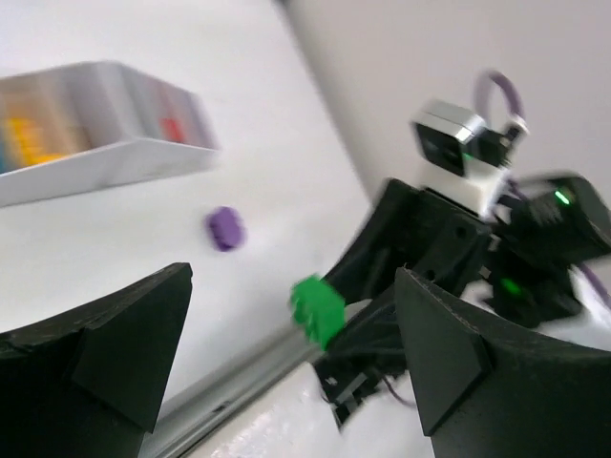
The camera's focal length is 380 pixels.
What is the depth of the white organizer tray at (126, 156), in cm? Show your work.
Actual span: about 14.7 cm
Opposite edges: (86, 63), (109, 186)
Span in the image = sqrt((109 - 86)^2 + (186 - 63)^2) = 125 px
Distance = focal length * actual span / span in the image = 380 * 14.7 / 125 = 44.7 cm
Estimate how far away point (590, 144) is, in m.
0.596
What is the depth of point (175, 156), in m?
0.478
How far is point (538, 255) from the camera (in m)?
0.288
